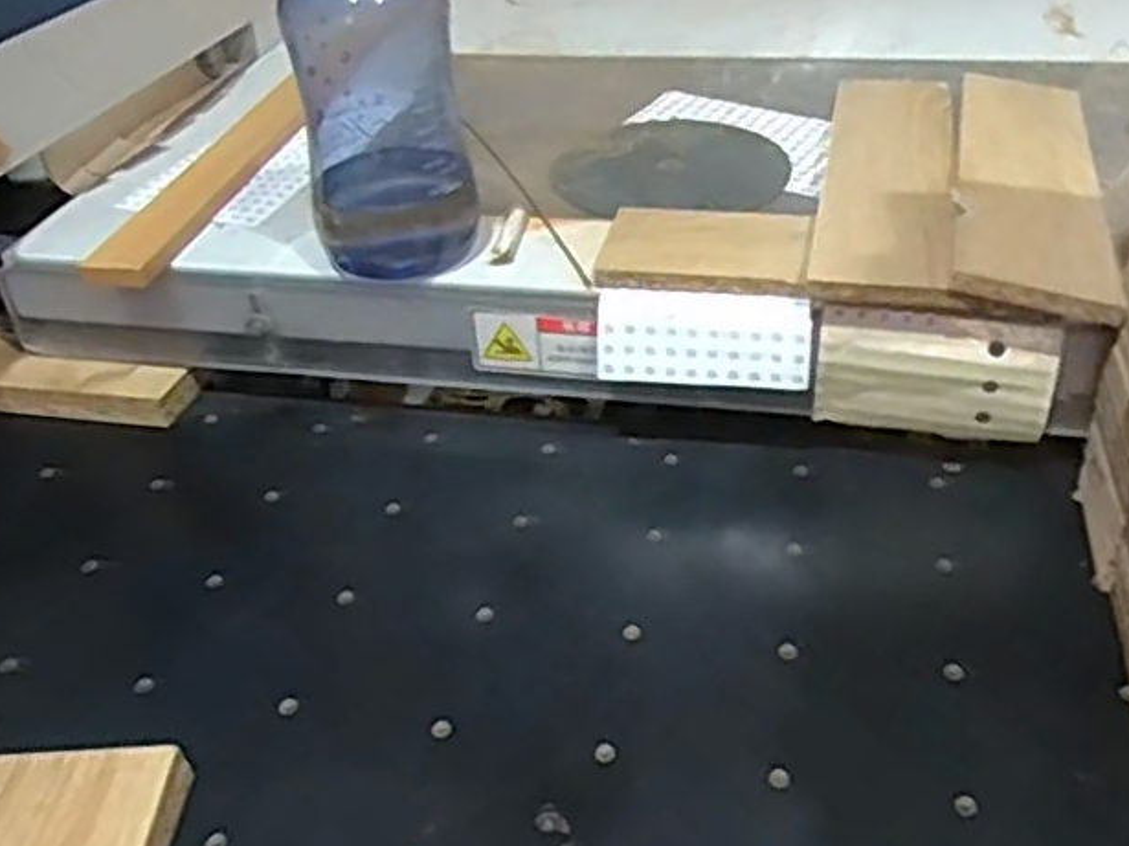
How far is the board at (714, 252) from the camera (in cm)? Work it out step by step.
Endpoints: (601, 246), (807, 255)
Actual size ≈ 13.6 cm
Apparent size = √((807 - 601)² + (255 - 246)²) = 206 px
Focal length ≈ 1100 px
Distance from the camera = focal length · actual size / apparent size = 1100 · 13.6 / 206 = 72.6 cm
